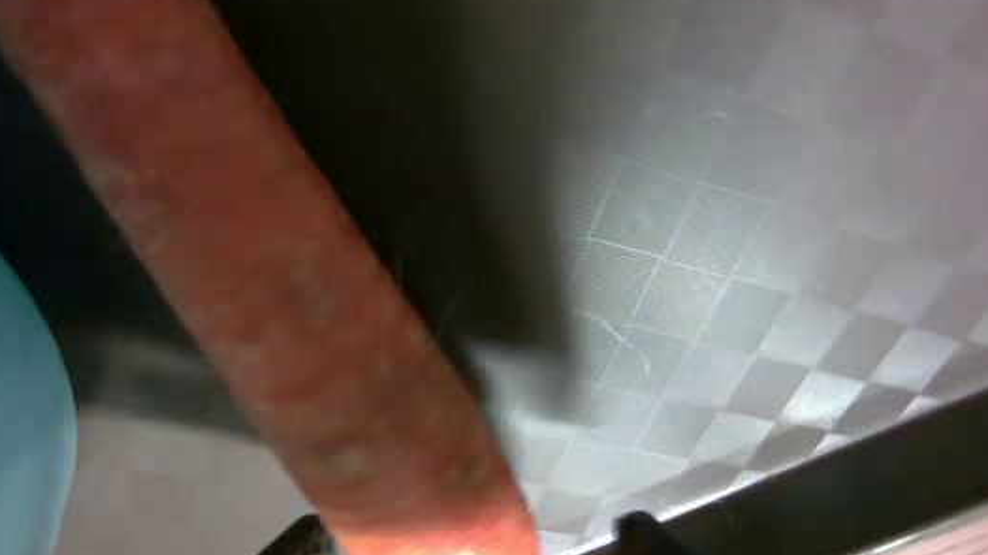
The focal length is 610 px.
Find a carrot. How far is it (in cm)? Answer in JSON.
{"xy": [209, 185], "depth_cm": 6.0}
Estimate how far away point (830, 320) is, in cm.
10.4
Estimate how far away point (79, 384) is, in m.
0.097
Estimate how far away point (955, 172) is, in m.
0.091
